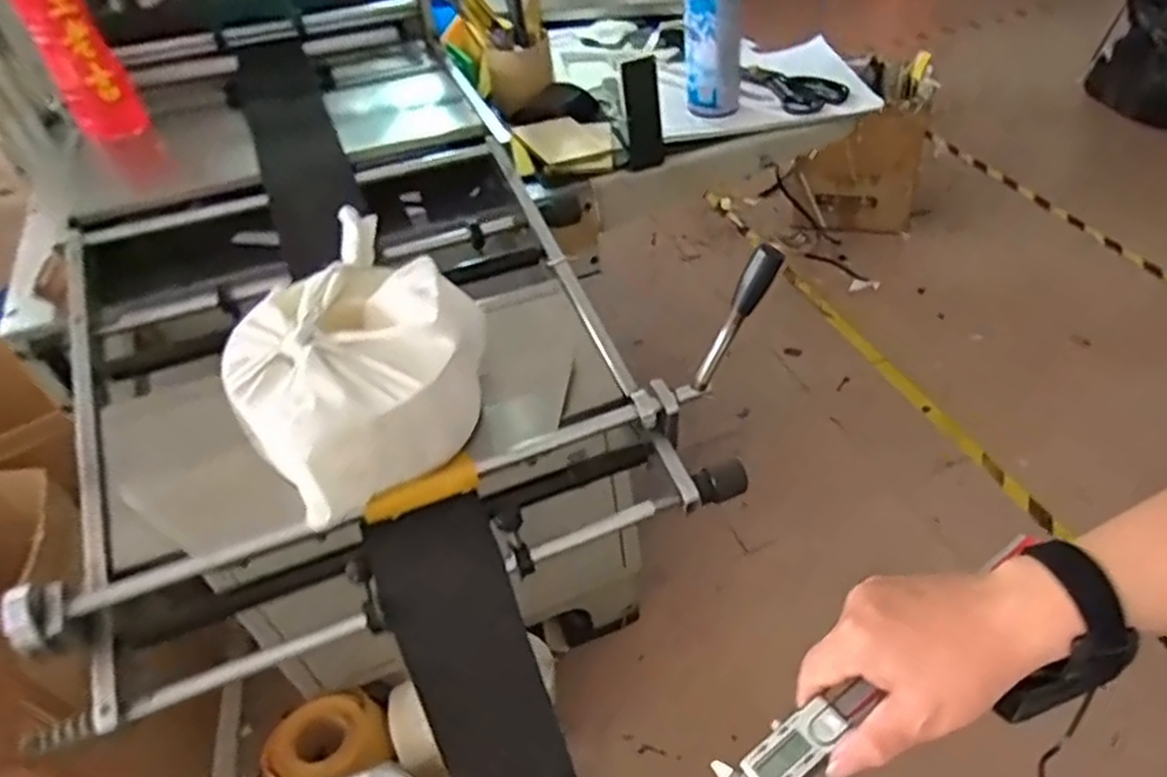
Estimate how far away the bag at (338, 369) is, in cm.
54.1
